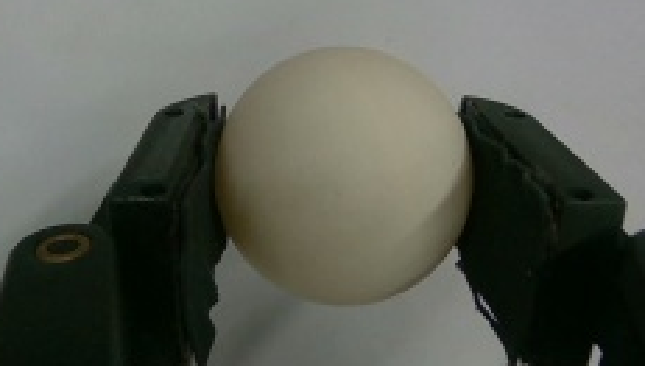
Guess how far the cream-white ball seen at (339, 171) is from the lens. The depth is 7.3 cm.
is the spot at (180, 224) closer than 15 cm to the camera Yes.
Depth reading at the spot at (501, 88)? Depth: 17.7 cm.
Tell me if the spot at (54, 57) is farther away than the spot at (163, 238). Yes.
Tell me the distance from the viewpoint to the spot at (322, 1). Close to 17.7 cm.
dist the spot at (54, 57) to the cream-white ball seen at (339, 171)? approx 11.6 cm
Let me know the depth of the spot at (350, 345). The camera is 14.5 cm from the spot at (350, 345).
